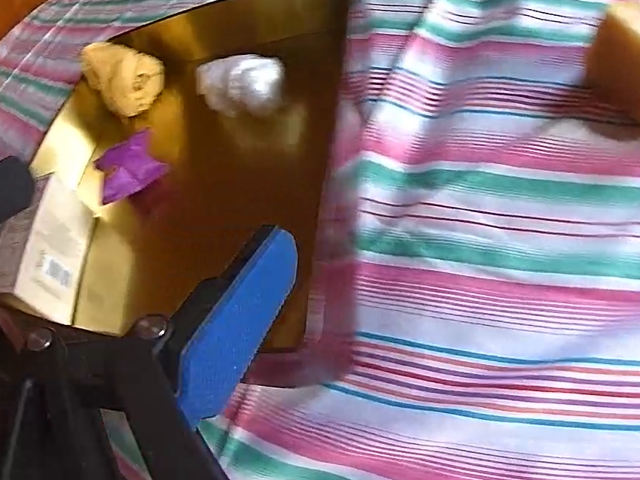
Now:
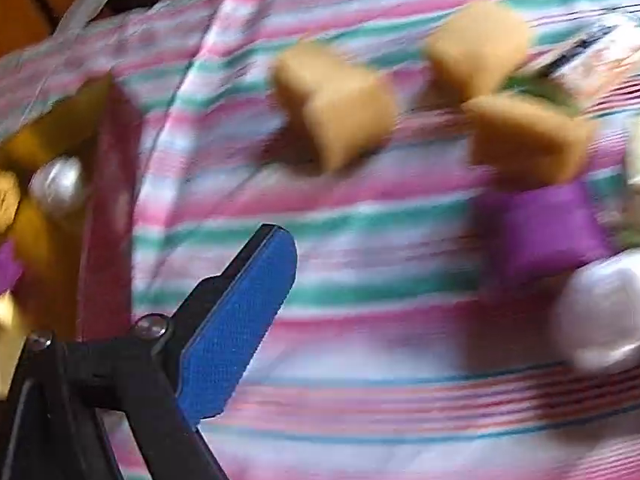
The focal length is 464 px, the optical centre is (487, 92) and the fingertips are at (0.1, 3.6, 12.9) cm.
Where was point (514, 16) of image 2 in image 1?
out of view
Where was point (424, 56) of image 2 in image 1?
out of view
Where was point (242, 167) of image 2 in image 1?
[529, 115]
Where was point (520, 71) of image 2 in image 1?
out of view
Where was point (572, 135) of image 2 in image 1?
out of view
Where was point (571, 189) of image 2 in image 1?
out of view
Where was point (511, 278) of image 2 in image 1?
out of view
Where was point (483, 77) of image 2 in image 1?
out of view
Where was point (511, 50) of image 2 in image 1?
out of view
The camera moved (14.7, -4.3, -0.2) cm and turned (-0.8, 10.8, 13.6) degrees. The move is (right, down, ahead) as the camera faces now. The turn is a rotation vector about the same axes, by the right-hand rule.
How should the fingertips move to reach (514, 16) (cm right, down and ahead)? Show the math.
Match in image 1: out of view, so can't triangulate
Depth by eye ≈ 32.6 cm
Right of the camera = (x - centre x) * depth / focal length = (514 - 487) * 32.6 / 464 = 1.9 cm
Down from the camera = (y - centre y) * depth / focal length = (16 - 92) * 32.6 / 464 = -5.3 cm
From the fingertips = (right, down, depth) - fingertips = (1.9, -5.3, 32.6) - (0.1, 3.6, 12.9) = (1.8, -8.9, 19.7) cm
Would closing now pinch that exact spot? no
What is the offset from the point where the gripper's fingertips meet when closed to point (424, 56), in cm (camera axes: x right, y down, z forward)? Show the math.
Match in image 1: out of view, so can't triangulate
Depth by eye ≈ 32.2 cm
Right of the camera = (x - centre x) * depth / focal length = (424 - 487) * 32.2 / 464 = -4.4 cm
Down from the camera = (y - centre y) * depth / focal length = (56 - 92) * 32.2 / 464 = -2.5 cm
From the fingertips = (right, down, depth) - fingertips = (-4.4, -2.5, 32.2) - (0.1, 3.6, 12.9) = (-4.5, -6.1, 19.3) cm
Would closing now pinch that exact spot? no
